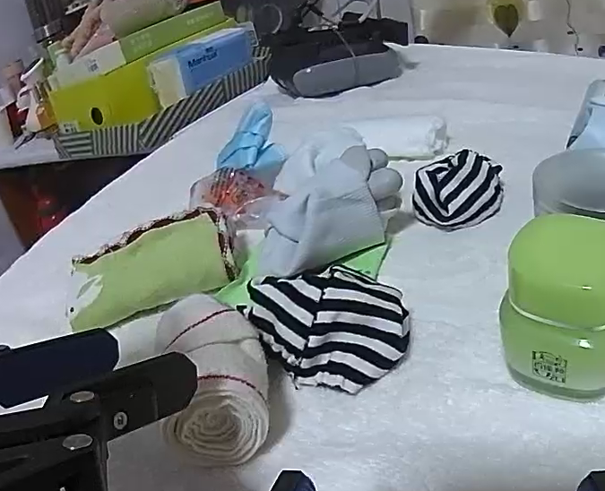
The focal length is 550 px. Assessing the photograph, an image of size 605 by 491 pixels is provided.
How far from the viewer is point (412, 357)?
0.773 ft

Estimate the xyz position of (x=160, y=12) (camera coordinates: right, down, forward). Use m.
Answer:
(-0.234, -0.361, 0.787)

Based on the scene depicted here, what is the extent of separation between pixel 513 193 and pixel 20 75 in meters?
1.129

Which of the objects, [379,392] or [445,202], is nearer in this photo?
[379,392]

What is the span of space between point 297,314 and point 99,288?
14.5 centimetres

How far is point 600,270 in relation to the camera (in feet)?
0.558

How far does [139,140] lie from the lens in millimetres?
640

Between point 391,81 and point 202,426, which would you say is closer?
point 202,426

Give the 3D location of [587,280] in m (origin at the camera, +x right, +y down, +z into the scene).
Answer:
(0.095, 0.010, 0.168)

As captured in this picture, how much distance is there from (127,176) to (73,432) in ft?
1.510

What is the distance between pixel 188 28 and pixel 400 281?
2.030ft

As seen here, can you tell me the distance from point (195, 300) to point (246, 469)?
0.075 m

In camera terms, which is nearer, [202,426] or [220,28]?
[202,426]

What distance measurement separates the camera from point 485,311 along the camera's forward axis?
0.820ft

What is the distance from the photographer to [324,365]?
0.758 feet

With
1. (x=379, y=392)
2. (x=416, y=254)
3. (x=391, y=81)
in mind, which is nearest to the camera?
(x=379, y=392)

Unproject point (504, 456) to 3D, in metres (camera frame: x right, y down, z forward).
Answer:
(0.072, 0.077, 0.181)

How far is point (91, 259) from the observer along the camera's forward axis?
338 mm

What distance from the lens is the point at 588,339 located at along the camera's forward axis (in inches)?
6.79

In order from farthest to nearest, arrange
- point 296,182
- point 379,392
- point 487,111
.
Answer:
point 487,111, point 296,182, point 379,392

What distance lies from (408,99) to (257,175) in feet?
0.717

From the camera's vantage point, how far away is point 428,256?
300mm

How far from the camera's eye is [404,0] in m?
0.888
